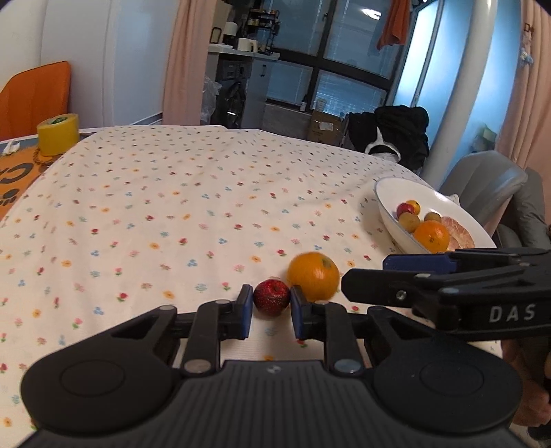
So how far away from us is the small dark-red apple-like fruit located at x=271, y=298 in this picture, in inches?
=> 5.8 in
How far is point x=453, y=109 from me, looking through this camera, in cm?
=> 93.5 cm
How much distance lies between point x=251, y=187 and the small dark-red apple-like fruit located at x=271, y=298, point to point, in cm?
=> 17.5 cm
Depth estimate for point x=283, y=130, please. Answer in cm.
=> 264.6 cm
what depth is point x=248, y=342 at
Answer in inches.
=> 5.9 in
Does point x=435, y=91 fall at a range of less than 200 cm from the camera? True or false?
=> True
